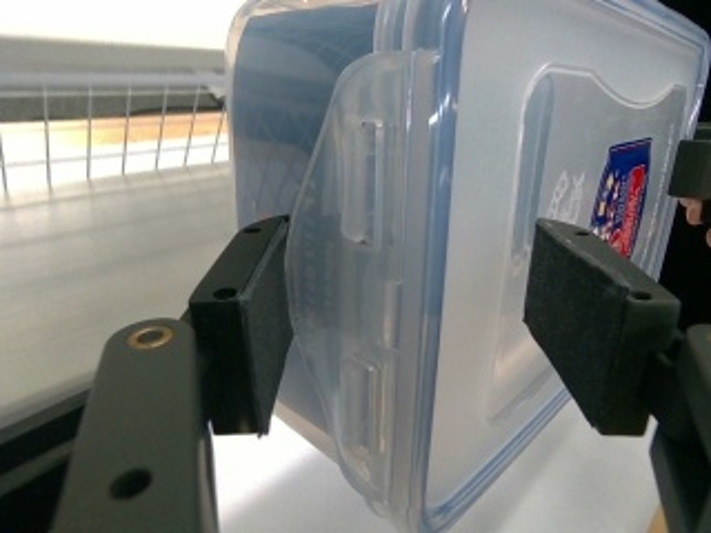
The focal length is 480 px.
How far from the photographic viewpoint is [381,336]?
0.099 meters

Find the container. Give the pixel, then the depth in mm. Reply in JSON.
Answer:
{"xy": [465, 223], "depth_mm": 100}

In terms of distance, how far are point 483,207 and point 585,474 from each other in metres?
0.364

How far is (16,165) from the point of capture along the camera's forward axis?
0.357 metres

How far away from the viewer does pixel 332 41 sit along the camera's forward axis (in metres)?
0.099

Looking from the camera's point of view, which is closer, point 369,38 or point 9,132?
point 369,38

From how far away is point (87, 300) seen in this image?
30.1 centimetres

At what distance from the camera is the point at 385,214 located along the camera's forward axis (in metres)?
0.091

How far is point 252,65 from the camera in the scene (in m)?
0.120

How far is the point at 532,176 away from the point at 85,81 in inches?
18.53

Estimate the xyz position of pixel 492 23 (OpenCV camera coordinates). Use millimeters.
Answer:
(26, -47, 91)

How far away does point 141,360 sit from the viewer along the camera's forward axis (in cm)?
6.8

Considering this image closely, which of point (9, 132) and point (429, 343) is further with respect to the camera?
point (9, 132)

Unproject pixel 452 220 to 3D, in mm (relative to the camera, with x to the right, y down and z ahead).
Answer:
(19, -9, 95)

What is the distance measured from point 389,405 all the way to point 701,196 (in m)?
0.171

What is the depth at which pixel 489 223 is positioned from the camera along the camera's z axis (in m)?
0.107

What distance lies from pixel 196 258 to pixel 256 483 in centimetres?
16.2

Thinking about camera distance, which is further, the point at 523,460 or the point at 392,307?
the point at 523,460
